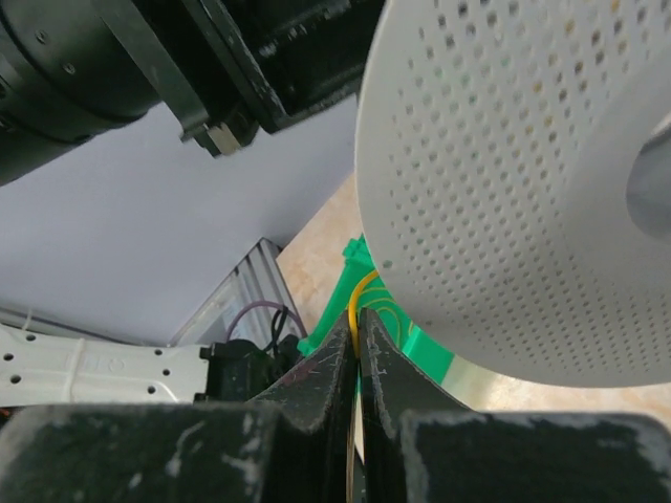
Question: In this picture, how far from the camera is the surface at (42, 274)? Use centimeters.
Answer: 66.6 centimeters, roughly.

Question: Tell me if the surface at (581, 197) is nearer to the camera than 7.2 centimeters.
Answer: No

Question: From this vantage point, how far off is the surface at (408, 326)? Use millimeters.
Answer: Depth: 493 millimeters.

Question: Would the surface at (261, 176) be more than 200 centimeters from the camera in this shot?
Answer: No

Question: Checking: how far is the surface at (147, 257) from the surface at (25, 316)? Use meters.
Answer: They're about 0.186 meters apart.

